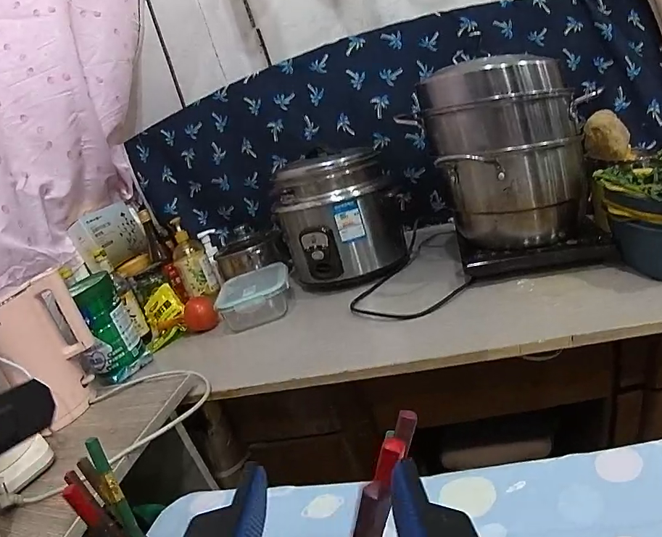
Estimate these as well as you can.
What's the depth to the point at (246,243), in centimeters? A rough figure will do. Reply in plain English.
Relative to the camera, the point at (246,243) sits at a depth of 110 centimeters.
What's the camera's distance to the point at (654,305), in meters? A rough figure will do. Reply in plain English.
From the lens, the point at (654,305) is about 0.52 meters away.
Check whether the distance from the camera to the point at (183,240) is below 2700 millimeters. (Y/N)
Y
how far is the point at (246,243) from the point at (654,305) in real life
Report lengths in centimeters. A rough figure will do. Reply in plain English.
Between the point at (654,305) and the point at (246,243), the distance is 89 centimeters.
